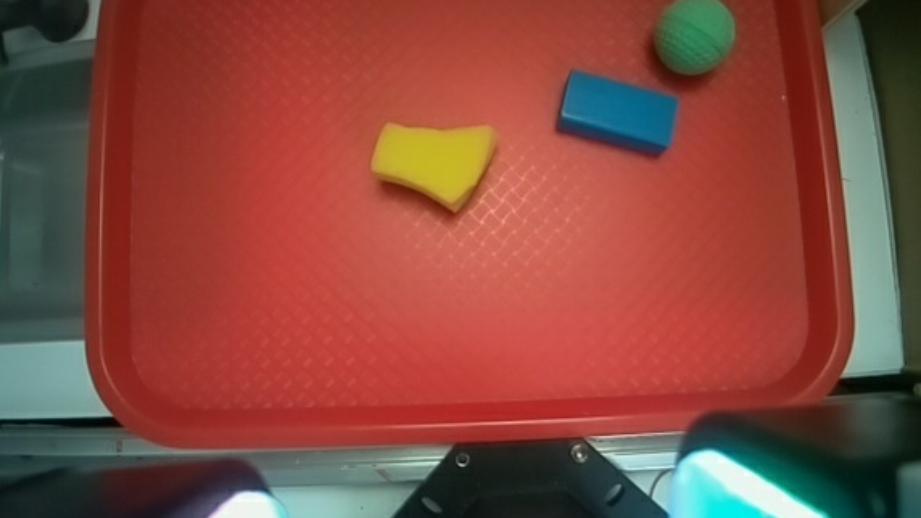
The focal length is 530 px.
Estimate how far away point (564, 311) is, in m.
0.288
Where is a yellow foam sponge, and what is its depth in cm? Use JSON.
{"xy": [433, 161], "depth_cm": 27.0}
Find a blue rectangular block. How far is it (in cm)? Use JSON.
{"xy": [617, 111], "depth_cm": 28.1}
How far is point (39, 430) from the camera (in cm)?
27.8
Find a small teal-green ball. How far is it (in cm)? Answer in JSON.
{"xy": [694, 31], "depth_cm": 26.8}
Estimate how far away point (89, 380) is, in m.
0.280
